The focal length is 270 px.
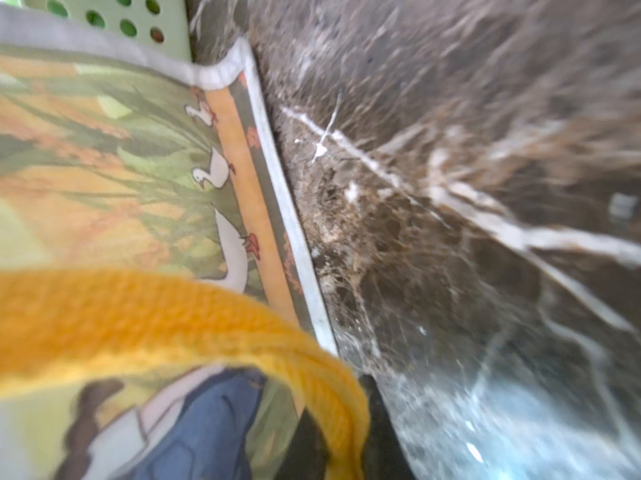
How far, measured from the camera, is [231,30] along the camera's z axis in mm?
163

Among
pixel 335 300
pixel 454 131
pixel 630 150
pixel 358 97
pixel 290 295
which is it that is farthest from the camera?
pixel 290 295

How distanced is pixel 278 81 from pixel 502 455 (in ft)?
0.60

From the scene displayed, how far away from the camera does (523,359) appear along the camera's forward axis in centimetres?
8.2

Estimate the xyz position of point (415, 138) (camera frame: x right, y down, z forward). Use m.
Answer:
(0.034, -0.034, 0.093)

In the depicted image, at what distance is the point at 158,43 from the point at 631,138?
0.798 feet

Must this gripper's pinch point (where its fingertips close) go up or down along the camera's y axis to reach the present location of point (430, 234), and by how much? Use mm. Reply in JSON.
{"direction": "up", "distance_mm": 52}

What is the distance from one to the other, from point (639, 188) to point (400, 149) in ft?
0.21

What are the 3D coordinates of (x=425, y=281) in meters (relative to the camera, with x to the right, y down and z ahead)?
(0.042, 0.016, 0.103)

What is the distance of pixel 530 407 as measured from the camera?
3.29 inches

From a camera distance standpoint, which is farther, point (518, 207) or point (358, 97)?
point (358, 97)

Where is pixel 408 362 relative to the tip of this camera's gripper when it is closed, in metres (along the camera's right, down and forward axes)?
(0.032, 0.002, 0.024)

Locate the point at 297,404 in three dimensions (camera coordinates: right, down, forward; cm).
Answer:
(-1.2, 8.6, 15.2)

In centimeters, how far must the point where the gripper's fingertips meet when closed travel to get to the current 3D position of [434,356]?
4.2

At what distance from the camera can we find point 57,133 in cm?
11.4

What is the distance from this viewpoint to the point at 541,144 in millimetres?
67

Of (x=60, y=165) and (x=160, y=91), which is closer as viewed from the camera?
(x=60, y=165)

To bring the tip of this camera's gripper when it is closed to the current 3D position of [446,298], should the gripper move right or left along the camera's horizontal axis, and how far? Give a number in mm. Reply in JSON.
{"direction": "right", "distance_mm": 40}

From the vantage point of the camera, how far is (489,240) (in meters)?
0.08

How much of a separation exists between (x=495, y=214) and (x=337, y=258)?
77 millimetres

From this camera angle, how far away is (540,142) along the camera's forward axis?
0.220 ft

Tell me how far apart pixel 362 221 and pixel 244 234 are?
0.08 meters

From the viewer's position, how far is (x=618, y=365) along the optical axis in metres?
0.06

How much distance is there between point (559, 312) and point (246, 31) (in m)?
0.19

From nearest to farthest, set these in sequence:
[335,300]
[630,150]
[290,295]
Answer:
[630,150], [335,300], [290,295]

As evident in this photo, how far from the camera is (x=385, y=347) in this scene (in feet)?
0.42

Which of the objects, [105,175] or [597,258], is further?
[105,175]
